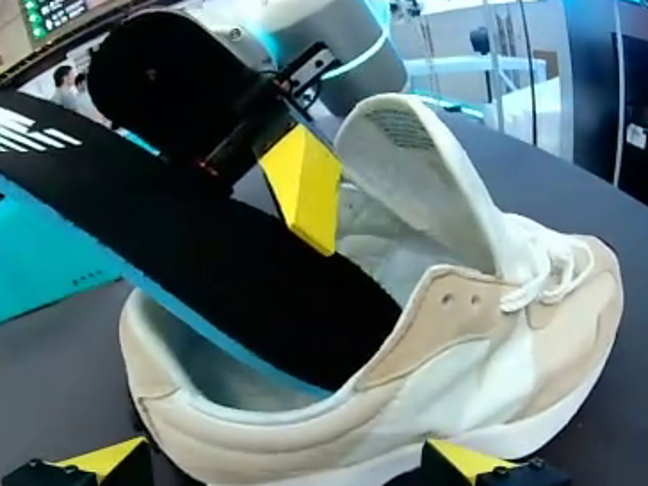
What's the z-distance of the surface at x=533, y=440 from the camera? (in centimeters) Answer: 14.1 cm or so.
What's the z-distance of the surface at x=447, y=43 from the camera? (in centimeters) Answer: 416.5 cm or so.
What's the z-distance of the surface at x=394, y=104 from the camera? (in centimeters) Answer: 12.3 cm or so.
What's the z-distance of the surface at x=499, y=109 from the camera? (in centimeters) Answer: 141.3 cm or so.
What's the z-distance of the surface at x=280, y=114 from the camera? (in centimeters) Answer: 16.2 cm or so.
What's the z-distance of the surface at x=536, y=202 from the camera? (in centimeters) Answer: 38.6 cm or so.
